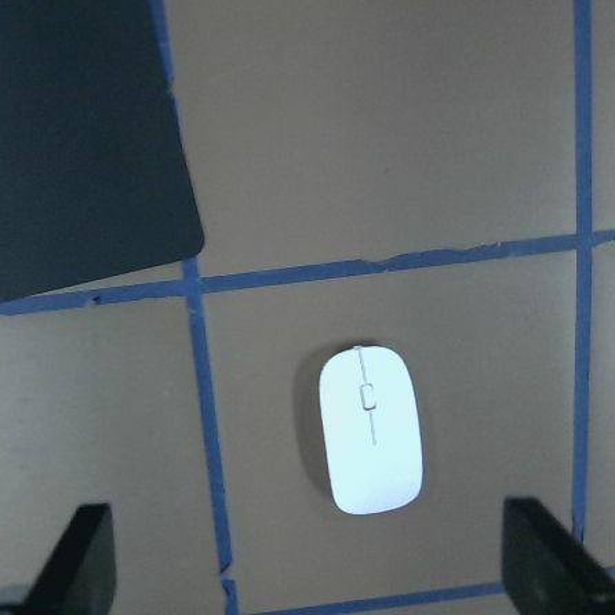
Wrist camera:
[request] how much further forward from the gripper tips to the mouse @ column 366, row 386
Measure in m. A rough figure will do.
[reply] Around 0.22 metres
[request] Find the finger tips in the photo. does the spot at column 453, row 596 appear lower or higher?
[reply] Lower
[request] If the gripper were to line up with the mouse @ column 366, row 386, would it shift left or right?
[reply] Right
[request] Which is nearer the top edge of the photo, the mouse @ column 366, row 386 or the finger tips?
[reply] The mouse @ column 366, row 386
